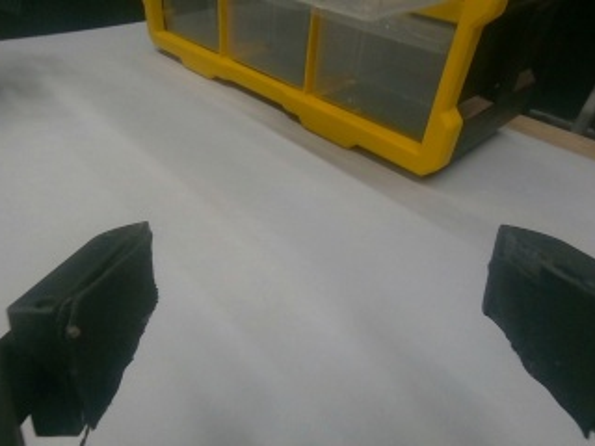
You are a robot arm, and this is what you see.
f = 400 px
1. In this photo, does point (56, 190) lie less than 100 mm from the point the shot was taken from? Reply YES or NO.
NO
2. In this photo, does point (564, 272) lie less than 56 mm from the point the shot was taken from? Reply YES or NO.
NO
3. In this photo, does point (579, 303) lie less than 30 mm from the point the shot was taken from? Reply YES or NO.
NO
4. In this photo, does point (214, 140) lie less than 100 mm from the point the shot was taken from? Reply YES or NO.
NO
5. In this photo, does point (372, 103) lie less than 400 mm from the point the shot was taken from? Reply YES or NO.
YES
